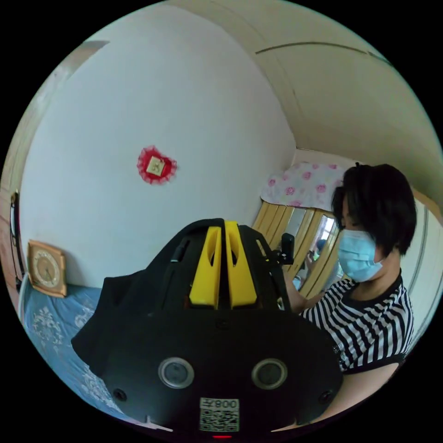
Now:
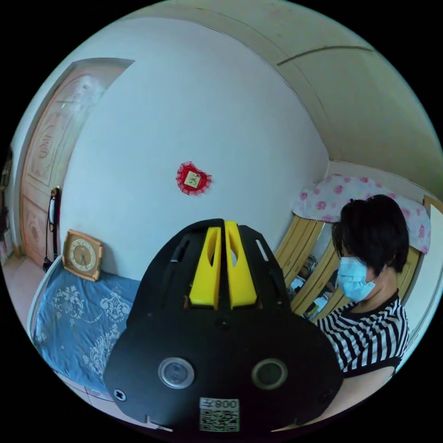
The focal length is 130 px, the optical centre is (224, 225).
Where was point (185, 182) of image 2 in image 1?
[148, 170]
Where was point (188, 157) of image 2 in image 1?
[152, 141]
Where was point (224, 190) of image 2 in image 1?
[191, 177]
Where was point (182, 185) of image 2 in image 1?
[144, 173]
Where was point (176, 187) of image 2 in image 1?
[138, 175]
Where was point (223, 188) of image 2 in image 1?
[190, 175]
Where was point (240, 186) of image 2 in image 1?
[208, 172]
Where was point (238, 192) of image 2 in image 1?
[206, 179]
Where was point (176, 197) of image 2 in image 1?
[138, 188]
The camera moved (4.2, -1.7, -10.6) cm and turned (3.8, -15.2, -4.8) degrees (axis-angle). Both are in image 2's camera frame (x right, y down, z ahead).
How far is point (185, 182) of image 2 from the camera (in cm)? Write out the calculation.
In image 1: (148, 170)
Lens distortion: too large to triangulate
Depth ~ 110.5 cm
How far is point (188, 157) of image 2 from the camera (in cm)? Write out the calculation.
In image 1: (152, 141)
Lens distortion: too large to triangulate
Depth ~ 102.4 cm
